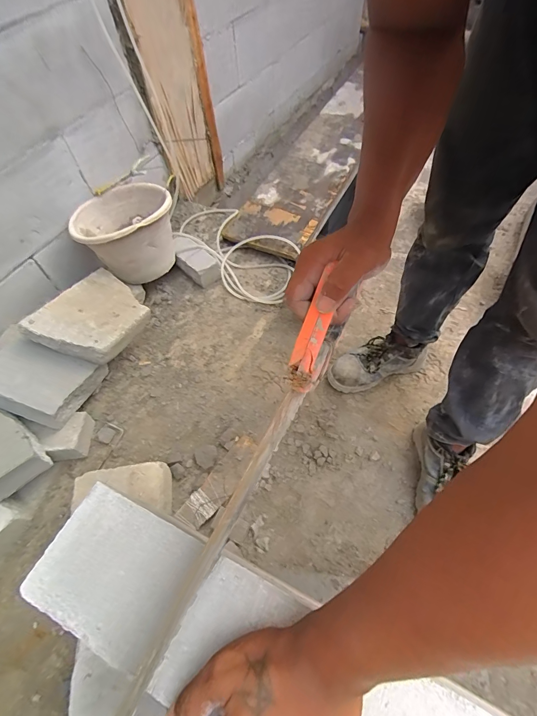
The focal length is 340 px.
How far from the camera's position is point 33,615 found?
2.306 ft

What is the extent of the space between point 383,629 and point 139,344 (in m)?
1.01

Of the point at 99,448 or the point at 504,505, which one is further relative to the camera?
the point at 99,448

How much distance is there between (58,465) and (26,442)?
140mm

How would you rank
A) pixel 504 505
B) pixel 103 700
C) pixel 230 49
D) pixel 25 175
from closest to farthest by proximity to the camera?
pixel 504 505 → pixel 103 700 → pixel 25 175 → pixel 230 49

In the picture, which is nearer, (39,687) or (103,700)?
(103,700)

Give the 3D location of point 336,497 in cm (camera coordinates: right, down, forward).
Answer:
(15.7, 32.1, 78.0)

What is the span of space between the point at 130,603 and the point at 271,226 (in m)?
1.20

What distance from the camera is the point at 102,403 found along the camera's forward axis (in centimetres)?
95.5

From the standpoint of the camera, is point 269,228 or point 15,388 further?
point 269,228

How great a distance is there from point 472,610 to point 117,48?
4.439ft

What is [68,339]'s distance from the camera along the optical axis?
0.82 m

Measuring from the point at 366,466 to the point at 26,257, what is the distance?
108.1 cm

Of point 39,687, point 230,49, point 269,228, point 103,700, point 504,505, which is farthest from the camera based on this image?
point 230,49

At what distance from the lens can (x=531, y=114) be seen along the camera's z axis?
404 mm

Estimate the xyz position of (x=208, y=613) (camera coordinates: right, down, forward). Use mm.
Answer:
(-48, 201, 266)

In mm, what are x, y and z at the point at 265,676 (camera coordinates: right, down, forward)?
(-2, 198, 210)

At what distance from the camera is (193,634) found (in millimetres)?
259

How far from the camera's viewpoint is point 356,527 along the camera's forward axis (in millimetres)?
747

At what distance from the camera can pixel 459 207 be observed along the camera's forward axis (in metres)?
0.53

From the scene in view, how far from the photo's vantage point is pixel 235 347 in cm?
102.4

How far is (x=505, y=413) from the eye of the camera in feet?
2.10

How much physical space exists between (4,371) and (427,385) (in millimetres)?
1078
